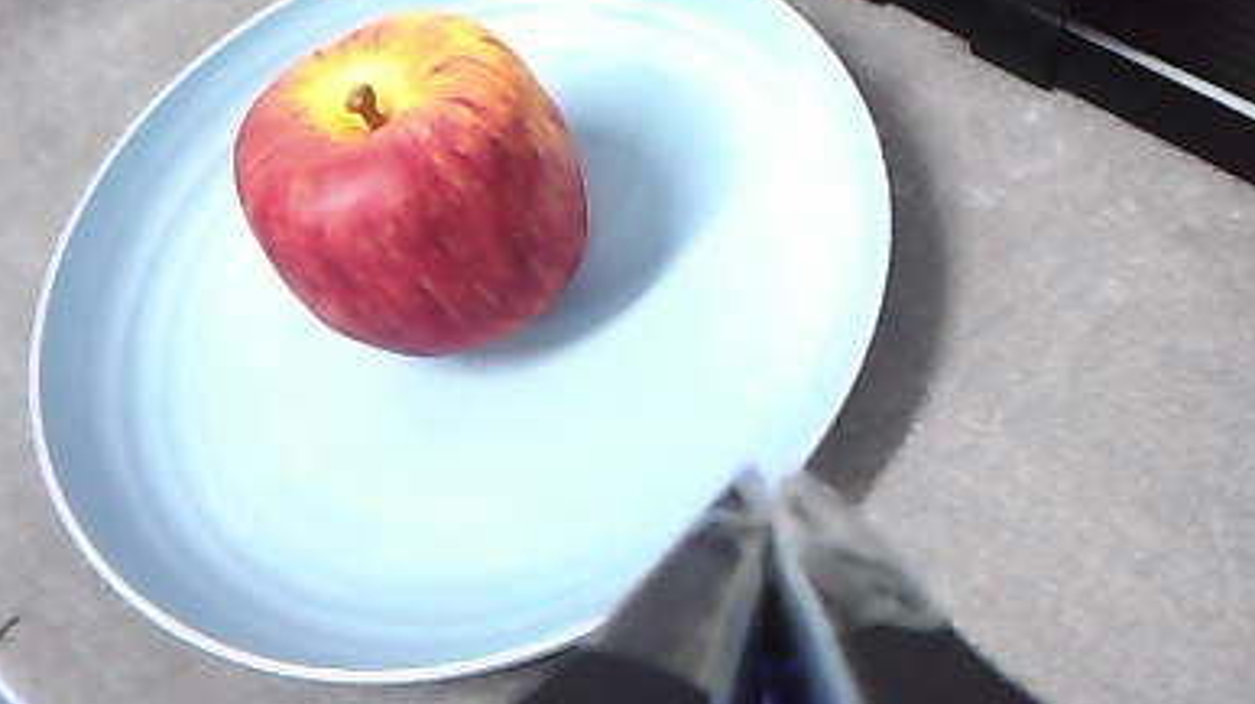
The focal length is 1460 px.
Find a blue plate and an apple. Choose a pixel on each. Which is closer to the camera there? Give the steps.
Blue plate: at (316, 504), depth ≈ 32.5 cm
Apple: at (410, 186), depth ≈ 28.9 cm
Depths: 28.9 < 32.5
Closer: apple
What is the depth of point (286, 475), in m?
0.330
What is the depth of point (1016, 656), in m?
0.292
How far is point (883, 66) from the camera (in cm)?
37.8
